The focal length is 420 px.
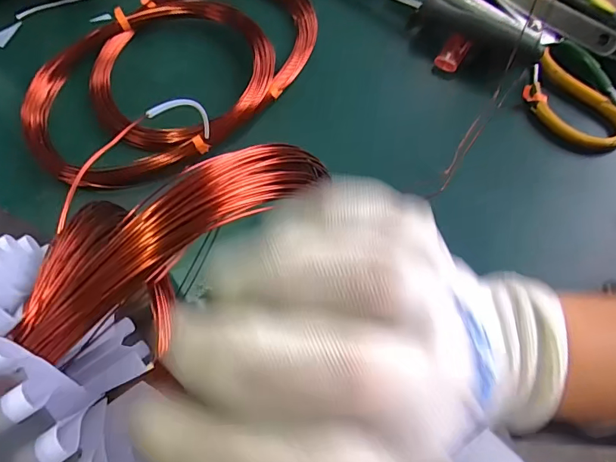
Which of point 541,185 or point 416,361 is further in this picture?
point 541,185

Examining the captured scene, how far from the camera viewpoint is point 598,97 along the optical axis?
1.080ft

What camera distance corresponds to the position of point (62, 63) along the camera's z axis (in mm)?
356

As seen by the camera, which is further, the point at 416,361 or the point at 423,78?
the point at 423,78

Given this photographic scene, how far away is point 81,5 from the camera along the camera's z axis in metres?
0.41

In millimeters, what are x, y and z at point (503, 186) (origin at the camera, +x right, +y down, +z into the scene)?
(171, -39, 370)

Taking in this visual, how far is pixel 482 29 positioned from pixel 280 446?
1.174 feet

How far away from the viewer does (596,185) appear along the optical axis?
330 mm

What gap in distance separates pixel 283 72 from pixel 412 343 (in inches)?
11.89

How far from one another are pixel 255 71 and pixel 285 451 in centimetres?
31.1

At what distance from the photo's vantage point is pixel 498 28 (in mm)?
337

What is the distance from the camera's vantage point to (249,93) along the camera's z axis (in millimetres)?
338

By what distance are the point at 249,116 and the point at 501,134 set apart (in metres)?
0.21

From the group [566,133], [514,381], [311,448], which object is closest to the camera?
[311,448]

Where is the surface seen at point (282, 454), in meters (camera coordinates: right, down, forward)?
(-0.006, 0.049, 0.093)

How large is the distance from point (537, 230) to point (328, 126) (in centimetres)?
19.4

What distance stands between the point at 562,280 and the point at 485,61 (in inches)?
7.37

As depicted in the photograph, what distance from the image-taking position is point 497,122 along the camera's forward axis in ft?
1.20

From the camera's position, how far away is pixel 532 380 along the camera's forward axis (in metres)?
0.16

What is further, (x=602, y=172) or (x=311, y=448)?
(x=602, y=172)

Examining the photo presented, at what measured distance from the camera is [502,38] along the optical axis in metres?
0.34

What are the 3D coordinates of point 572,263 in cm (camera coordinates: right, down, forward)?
(20.2, 2.5, 32.5)

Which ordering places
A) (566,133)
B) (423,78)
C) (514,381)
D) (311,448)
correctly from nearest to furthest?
(311,448), (514,381), (566,133), (423,78)
